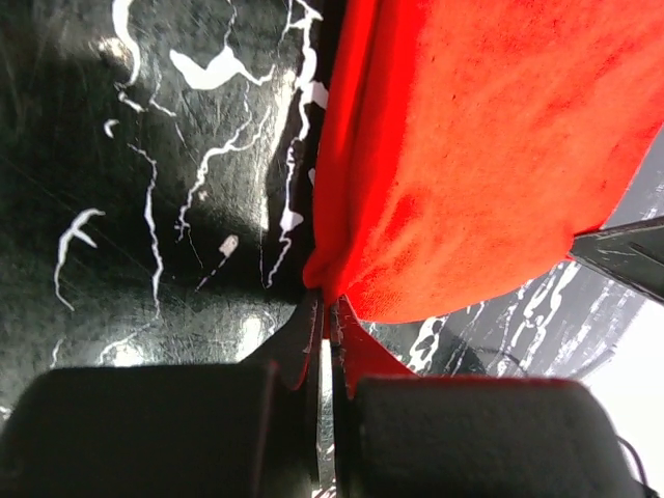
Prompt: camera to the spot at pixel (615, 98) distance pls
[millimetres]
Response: 203

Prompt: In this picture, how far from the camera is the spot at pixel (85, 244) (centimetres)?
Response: 9.5

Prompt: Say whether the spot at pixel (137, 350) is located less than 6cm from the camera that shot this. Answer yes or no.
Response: no

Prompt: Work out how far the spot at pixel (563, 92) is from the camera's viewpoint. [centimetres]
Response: 17.7

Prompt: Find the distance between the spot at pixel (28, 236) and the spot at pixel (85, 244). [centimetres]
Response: 1.1

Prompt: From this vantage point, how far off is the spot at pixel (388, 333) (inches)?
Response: 7.7

